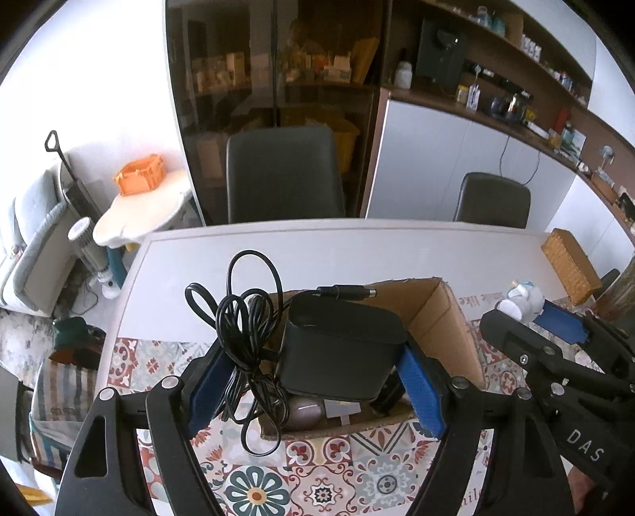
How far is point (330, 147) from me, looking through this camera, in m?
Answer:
approx. 0.757 metres
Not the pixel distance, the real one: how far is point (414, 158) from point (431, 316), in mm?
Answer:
approx. 840 millimetres
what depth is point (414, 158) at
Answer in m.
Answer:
approx. 0.898 metres
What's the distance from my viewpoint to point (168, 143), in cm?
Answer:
approx. 111.4 centimetres
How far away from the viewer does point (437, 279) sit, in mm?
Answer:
approx. 276 millimetres
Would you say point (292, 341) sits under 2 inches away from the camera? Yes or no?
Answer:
no
